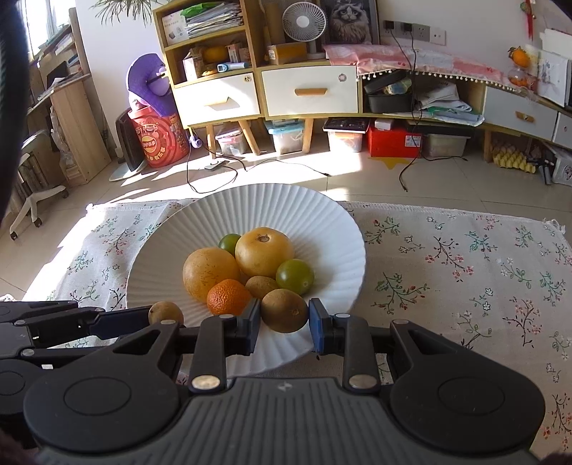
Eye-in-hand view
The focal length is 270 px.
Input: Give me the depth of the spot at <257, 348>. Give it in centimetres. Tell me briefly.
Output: The camera is separated from the spot at <257, 348> by 16.7 centimetres.
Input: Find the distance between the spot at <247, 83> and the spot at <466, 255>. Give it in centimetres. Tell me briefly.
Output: Going straight from the spot at <247, 83> to the spot at <466, 255> covers 97.8 centimetres.
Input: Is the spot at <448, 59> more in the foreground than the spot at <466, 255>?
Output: nope
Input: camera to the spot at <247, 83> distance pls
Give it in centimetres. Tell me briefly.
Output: Measured from the camera, the spot at <247, 83> is 89.7 centimetres away.
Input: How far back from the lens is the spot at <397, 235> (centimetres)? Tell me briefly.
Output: Along the camera's viewing axis, the spot at <397, 235> is 26.4 centimetres out.
